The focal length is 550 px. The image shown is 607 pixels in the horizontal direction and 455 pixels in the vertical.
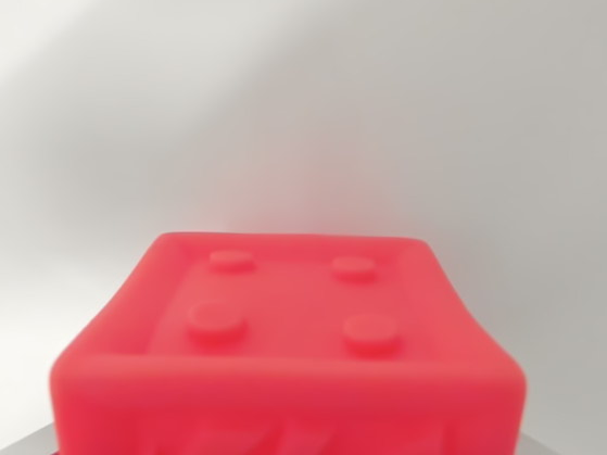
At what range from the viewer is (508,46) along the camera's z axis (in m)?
0.12

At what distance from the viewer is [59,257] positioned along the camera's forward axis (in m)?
0.13

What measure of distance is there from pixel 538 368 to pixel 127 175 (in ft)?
0.35

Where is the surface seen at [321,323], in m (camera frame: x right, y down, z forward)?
(0.003, 0.013, 0.077)

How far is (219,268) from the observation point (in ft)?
0.30

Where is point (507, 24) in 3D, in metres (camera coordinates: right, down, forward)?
(0.042, -0.041, 0.114)

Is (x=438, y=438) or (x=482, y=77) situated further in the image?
(x=482, y=77)

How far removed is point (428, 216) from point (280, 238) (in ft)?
0.13

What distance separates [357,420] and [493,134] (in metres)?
0.08

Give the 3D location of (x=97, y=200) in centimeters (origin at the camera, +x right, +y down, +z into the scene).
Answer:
(-4.6, -0.6, 12.3)

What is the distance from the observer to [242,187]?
12.2 cm

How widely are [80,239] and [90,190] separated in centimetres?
1.2

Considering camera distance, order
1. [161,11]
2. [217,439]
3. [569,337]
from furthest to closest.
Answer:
[569,337] → [161,11] → [217,439]

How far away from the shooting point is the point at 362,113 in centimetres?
11.9

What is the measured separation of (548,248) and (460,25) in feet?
0.18

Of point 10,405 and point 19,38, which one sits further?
point 10,405

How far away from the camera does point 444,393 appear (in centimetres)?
6.6

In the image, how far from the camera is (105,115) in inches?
4.63

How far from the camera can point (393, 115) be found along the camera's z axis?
0.12 m

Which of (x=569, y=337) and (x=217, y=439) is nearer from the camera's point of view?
(x=217, y=439)

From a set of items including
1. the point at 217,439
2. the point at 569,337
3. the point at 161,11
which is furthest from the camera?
the point at 569,337

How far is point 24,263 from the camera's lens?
12.6 centimetres

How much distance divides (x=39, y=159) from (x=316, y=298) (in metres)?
0.07
